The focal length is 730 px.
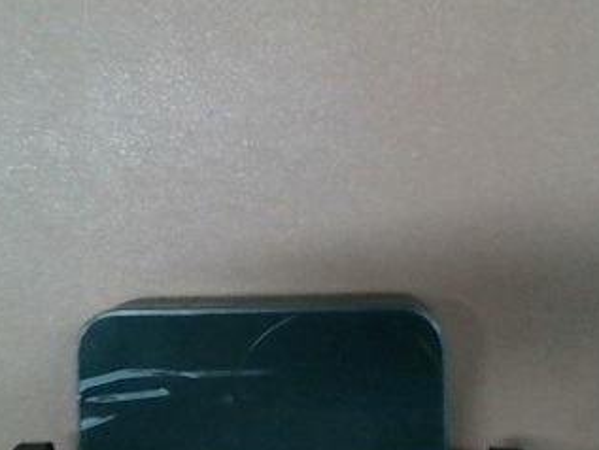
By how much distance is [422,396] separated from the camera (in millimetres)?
142

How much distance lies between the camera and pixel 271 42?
157 mm

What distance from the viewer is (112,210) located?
6.39 inches

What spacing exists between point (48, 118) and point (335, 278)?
0.073m

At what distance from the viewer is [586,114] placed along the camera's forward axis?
0.150 m

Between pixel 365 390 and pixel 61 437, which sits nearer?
pixel 365 390

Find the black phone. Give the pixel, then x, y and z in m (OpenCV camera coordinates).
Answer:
[259, 403], at (-0.008, 0.035, 0.147)

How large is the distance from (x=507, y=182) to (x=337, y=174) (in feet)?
0.118

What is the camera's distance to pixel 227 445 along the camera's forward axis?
0.148 m

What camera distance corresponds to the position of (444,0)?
0.501 feet

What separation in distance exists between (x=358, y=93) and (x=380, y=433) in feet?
0.230

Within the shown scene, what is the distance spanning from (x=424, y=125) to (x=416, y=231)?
23 millimetres

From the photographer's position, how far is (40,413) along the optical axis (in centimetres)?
16.5

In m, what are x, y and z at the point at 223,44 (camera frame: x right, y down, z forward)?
(-0.016, -0.039, 0.158)

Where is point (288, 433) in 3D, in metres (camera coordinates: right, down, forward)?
(-0.002, 0.041, 0.146)

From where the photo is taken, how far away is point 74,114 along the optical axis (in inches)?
6.40
